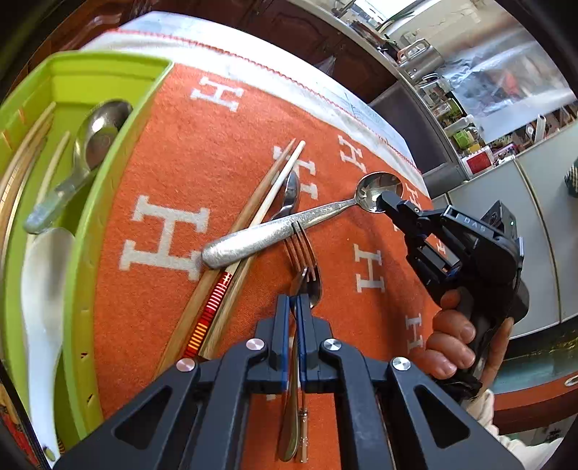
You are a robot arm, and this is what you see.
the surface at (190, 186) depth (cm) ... 12.7
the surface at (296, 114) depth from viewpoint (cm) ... 21.9
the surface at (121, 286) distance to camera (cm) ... 8.8
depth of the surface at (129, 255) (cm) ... 9.6
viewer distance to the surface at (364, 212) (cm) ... 22.7
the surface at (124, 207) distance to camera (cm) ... 9.9
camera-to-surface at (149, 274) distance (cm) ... 9.9
